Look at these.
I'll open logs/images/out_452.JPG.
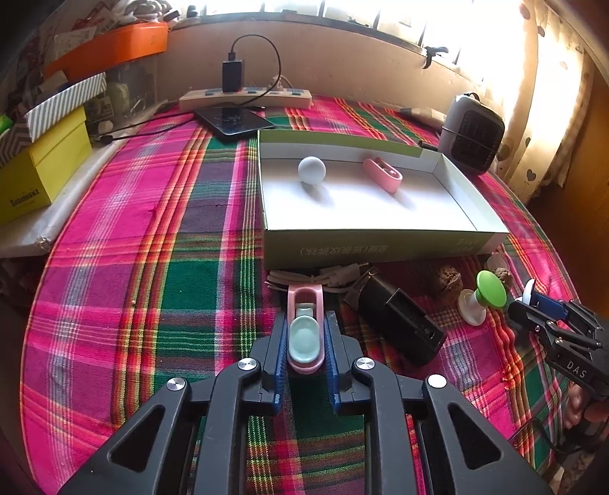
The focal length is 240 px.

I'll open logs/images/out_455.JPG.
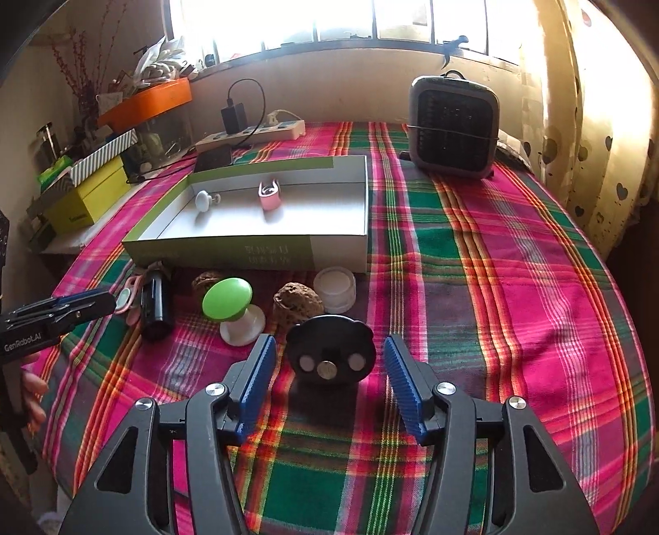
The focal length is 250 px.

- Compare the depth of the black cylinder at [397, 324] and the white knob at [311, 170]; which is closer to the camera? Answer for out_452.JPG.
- The black cylinder
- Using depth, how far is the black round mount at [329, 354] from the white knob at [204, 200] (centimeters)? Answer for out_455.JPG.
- 23.7 centimetres
